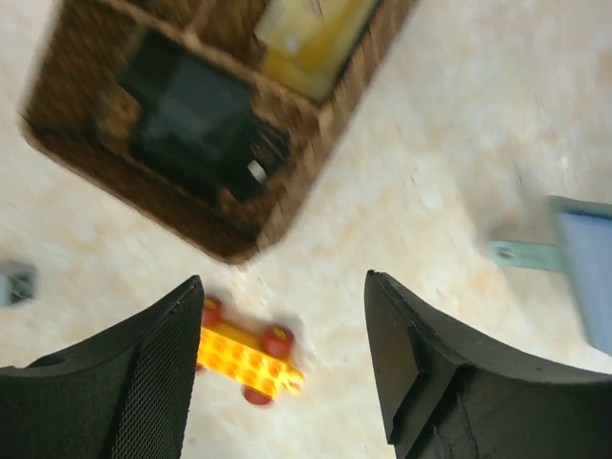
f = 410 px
How big is the sideways gap from the hand to the brown woven three-part basket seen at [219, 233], and which way? Roughly is fine. left 51 mm
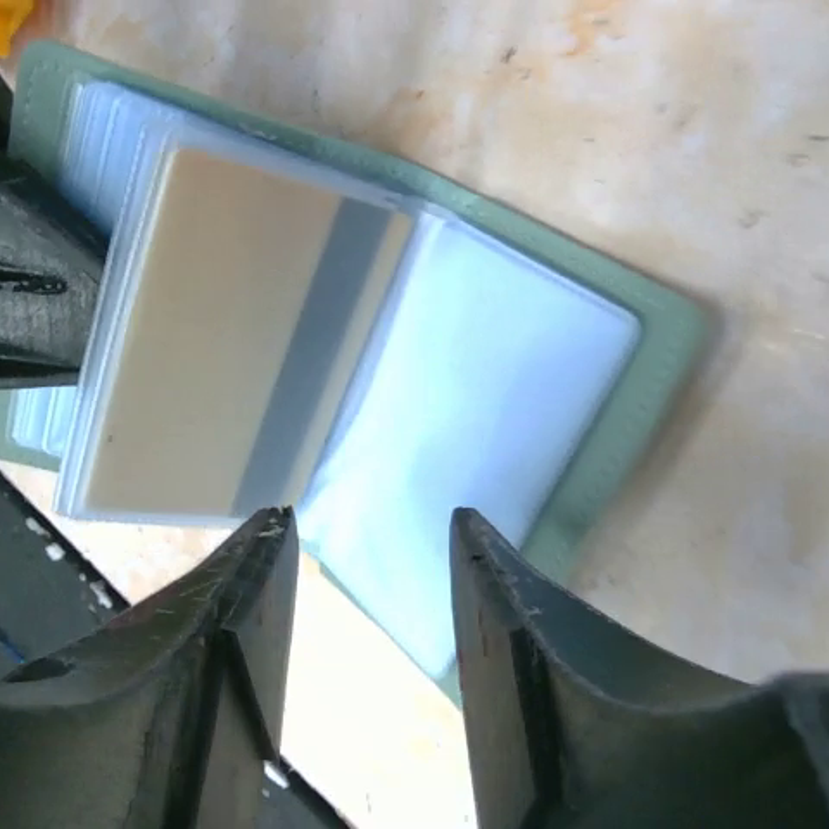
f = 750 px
How big is the sideways gap from the hand to the green cover seen at [59, 68], and which way? Roughly is fine. left 59 mm
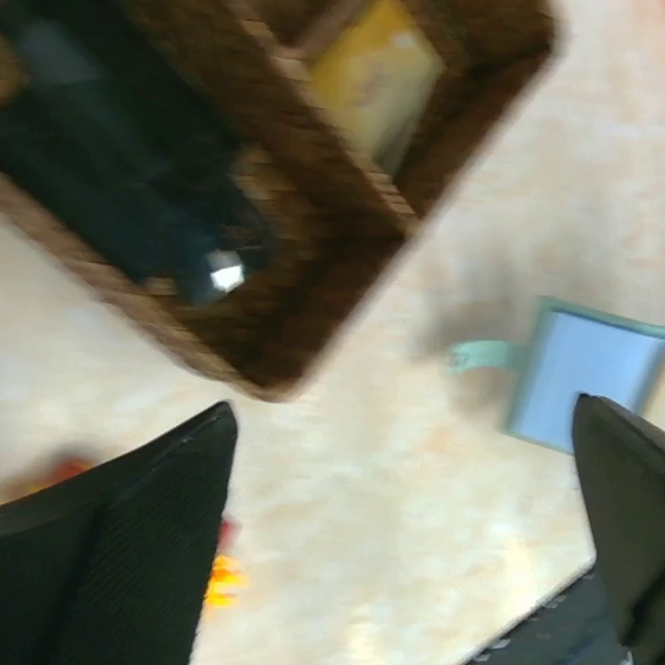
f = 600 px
How big is the sideways gap from the hand to the brown woven three-part basket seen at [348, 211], and which way? Roughly is fine. left 34 mm
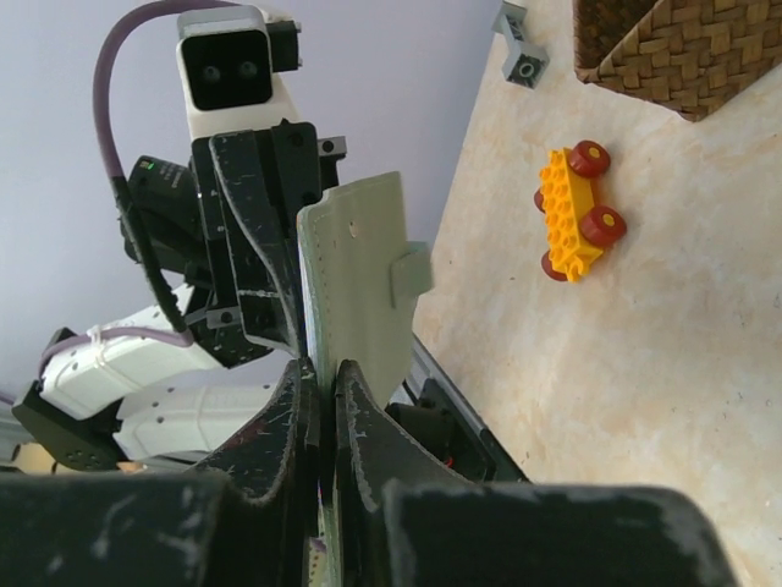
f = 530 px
How big is the sideways gap from the hand to the brown woven basket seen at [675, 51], and which way? Roughly is fine. right 173 mm
